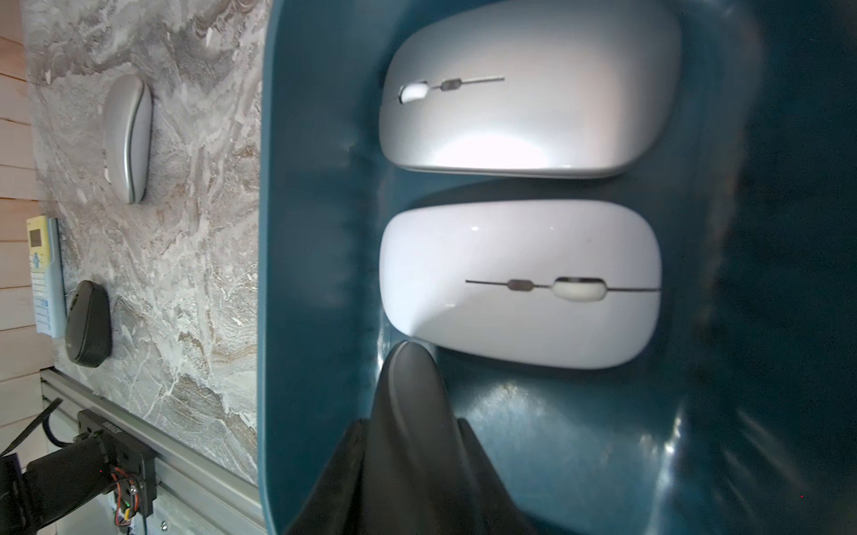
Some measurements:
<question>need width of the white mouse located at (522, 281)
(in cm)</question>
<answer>5.6</answer>
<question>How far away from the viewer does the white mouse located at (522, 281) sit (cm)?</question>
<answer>10.7</answer>
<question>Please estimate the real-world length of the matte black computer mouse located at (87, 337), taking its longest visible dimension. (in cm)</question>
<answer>9.5</answer>
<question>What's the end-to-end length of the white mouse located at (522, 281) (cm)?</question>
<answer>10.6</answer>
